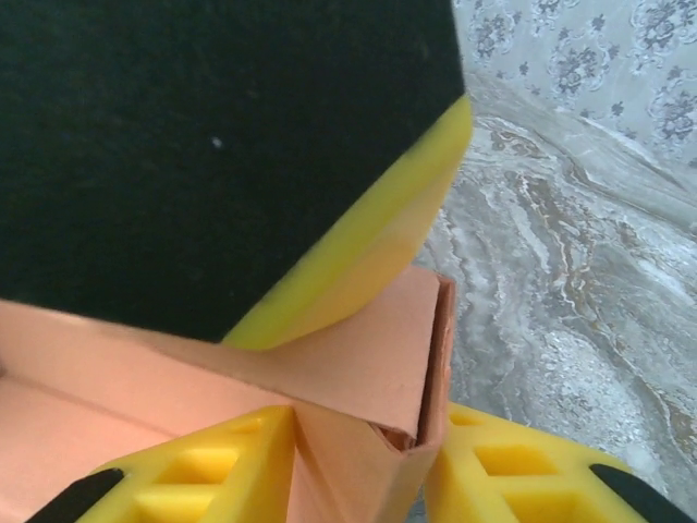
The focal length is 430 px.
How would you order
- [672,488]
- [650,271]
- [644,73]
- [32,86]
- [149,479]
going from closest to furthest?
[32,86]
[149,479]
[672,488]
[650,271]
[644,73]

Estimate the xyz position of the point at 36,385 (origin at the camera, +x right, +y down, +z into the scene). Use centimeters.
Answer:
(-10.6, 4.2, 14.2)

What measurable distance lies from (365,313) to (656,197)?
351mm

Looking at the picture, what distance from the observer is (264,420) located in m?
0.082

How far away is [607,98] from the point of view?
17.22 inches

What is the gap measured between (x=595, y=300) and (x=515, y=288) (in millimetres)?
46

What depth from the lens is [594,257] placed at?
0.879ft

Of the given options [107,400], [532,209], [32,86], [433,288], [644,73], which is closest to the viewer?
[32,86]

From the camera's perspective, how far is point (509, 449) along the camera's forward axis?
0.071 metres

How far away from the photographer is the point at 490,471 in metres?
0.072

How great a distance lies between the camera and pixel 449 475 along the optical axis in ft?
0.213

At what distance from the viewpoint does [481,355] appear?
200 mm

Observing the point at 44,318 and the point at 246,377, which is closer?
the point at 246,377

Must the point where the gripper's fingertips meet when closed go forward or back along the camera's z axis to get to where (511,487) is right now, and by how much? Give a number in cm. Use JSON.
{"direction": "back", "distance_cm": 3.5}

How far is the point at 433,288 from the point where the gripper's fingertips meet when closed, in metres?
0.035

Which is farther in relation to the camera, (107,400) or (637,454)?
(637,454)

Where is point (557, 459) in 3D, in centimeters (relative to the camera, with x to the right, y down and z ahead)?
(3.2, 3.0, 6.5)

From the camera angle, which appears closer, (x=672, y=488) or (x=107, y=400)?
(x=107, y=400)

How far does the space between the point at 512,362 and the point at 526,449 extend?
0.457 feet

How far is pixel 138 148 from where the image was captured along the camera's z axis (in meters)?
0.034

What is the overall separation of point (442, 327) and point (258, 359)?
39mm

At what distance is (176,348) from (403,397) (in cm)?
4.3

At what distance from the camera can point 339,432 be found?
77 millimetres

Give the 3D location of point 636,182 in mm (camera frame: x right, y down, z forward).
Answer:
(240, -66, 352)

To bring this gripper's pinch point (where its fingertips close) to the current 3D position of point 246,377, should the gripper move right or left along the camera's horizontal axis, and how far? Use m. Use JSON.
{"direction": "left", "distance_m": 0.020}

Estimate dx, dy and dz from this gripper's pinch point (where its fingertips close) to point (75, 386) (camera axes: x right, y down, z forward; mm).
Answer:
(-83, 2, 32)
